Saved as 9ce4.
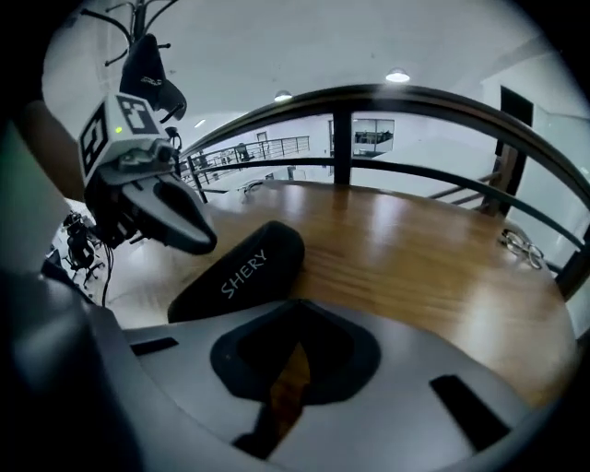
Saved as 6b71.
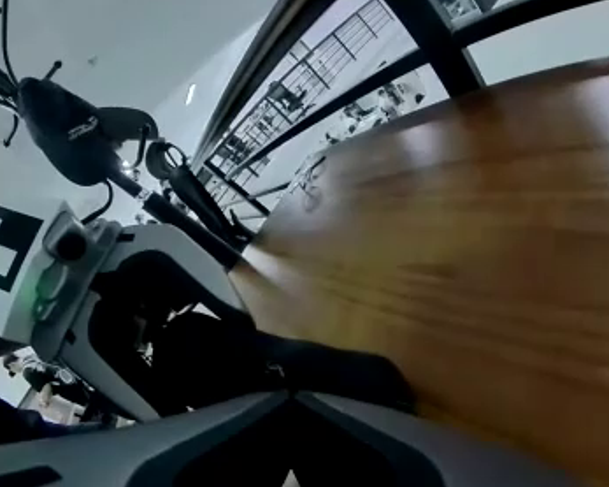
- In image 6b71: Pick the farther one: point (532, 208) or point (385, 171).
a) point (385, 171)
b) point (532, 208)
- a) point (385, 171)
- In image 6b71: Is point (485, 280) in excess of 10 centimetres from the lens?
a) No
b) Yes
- b) Yes
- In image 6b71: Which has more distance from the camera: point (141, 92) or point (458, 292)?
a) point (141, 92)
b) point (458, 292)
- a) point (141, 92)
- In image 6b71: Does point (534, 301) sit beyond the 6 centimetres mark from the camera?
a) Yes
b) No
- a) Yes
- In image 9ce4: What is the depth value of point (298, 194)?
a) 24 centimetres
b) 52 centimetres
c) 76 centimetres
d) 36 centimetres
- d) 36 centimetres
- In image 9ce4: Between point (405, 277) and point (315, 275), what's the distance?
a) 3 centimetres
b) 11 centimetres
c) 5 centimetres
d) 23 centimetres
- b) 11 centimetres
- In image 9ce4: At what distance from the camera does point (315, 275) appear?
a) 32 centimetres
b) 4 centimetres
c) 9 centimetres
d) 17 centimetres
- d) 17 centimetres
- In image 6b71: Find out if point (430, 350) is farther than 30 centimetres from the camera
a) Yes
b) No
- b) No
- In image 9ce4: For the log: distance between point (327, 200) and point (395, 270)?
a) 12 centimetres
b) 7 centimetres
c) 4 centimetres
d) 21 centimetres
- d) 21 centimetres
